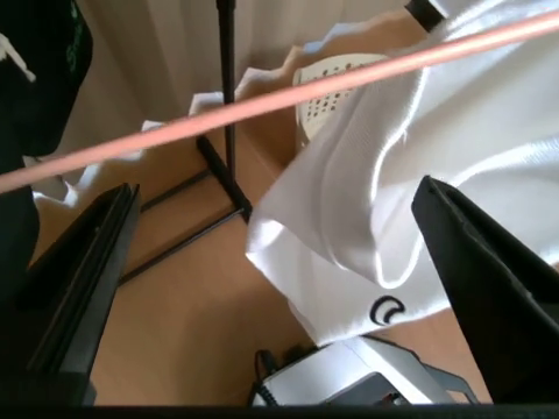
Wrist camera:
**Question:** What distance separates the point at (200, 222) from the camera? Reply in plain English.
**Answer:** Estimated at 114.0 cm.

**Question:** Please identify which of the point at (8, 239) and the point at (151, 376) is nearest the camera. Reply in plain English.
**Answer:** The point at (8, 239), I think.

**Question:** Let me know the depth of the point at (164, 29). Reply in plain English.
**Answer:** It's about 80.5 cm away.

